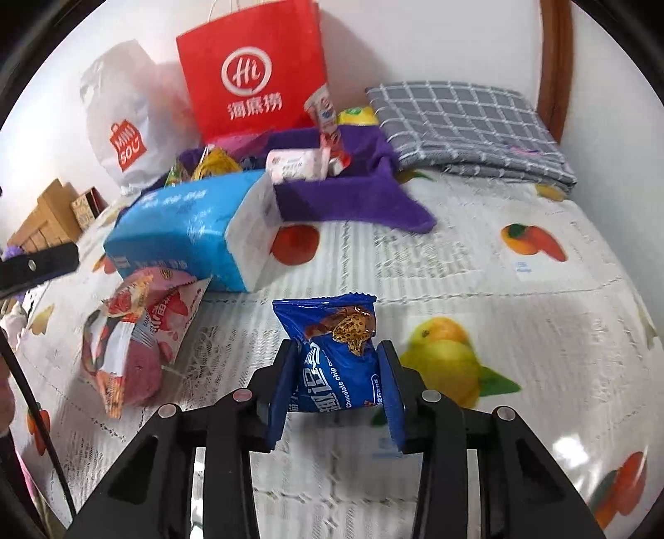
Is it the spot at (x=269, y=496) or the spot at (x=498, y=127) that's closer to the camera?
the spot at (x=269, y=496)
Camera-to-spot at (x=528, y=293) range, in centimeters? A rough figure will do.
15 centimetres
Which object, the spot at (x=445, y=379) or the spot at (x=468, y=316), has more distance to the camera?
the spot at (x=468, y=316)
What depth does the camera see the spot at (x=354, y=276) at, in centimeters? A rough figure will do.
18 centimetres
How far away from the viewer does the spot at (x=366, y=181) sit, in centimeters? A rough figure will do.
20 centimetres
